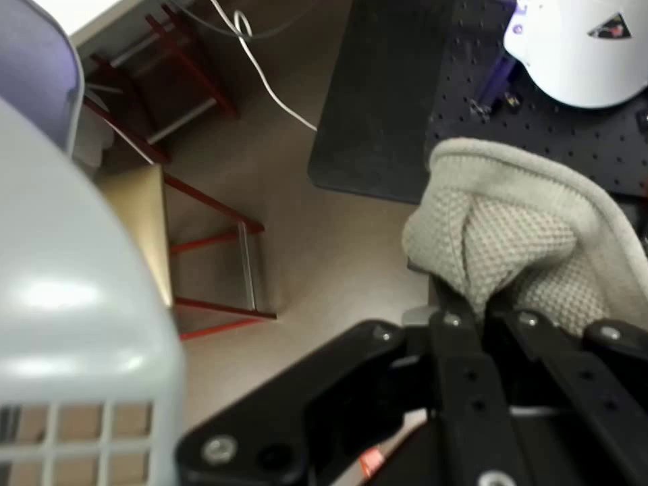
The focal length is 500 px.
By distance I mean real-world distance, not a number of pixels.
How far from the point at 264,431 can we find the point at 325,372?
0.065 feet

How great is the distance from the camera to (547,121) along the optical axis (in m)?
0.551

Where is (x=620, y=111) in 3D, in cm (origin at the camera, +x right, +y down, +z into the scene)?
(33.1, -14.7, 52.6)

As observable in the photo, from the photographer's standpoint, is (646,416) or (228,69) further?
(228,69)

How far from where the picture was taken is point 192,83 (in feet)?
6.577

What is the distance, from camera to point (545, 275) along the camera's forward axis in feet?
0.527

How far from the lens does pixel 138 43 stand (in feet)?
6.818

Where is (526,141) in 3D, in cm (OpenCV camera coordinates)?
(23.5, -11.8, 55.6)

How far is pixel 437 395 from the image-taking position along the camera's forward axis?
0.093 metres

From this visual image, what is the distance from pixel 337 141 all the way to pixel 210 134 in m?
1.398

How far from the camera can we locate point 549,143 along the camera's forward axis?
1.791ft

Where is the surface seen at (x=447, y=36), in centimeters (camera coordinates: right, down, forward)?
(15.9, -26.5, 62.5)

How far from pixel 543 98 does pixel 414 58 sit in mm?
174

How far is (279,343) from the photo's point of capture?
1689mm

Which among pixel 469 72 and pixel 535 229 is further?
pixel 469 72

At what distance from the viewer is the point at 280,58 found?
1942mm

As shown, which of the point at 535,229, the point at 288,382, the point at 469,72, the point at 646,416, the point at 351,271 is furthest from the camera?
the point at 351,271

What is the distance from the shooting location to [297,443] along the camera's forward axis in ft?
0.290

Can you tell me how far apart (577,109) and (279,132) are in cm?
142.1

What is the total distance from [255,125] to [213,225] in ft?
1.337

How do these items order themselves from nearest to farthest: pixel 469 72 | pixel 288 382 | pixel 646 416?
pixel 646 416 < pixel 288 382 < pixel 469 72

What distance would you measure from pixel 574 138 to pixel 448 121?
0.479ft

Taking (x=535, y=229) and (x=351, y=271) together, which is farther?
(x=351, y=271)
